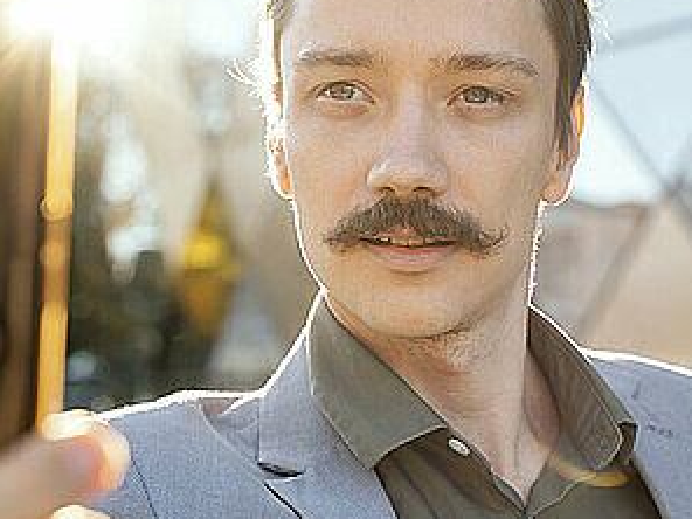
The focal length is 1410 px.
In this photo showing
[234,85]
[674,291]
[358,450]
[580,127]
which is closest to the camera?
[358,450]

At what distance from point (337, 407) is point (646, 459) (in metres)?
0.46

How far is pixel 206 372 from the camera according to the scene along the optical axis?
11.5 meters

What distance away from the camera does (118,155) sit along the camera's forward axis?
41.6 feet

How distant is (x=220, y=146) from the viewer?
11.4 meters

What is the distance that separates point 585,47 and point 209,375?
9507 mm

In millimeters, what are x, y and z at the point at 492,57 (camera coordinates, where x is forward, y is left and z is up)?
(1812, -188, 260)

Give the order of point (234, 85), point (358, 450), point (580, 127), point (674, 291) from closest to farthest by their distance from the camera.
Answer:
point (358, 450), point (580, 127), point (674, 291), point (234, 85)

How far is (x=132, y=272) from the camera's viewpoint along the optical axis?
39.7ft

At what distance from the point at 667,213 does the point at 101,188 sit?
672 cm

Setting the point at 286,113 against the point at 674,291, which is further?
the point at 674,291

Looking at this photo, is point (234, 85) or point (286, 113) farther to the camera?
point (234, 85)

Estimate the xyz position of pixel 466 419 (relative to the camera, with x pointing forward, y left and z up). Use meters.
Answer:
(1.93, -0.16, -0.22)

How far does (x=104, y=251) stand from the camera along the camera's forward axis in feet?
40.3

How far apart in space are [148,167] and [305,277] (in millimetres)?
2869

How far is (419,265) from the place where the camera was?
5.86ft

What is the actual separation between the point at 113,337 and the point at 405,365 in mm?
10470

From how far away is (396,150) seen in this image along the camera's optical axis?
1754 millimetres

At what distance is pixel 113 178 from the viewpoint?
41.7 ft

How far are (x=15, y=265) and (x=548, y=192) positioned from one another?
1419 millimetres

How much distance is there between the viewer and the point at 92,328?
1227cm

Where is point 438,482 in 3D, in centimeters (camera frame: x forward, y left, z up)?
(182, -12, -29)

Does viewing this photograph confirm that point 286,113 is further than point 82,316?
No
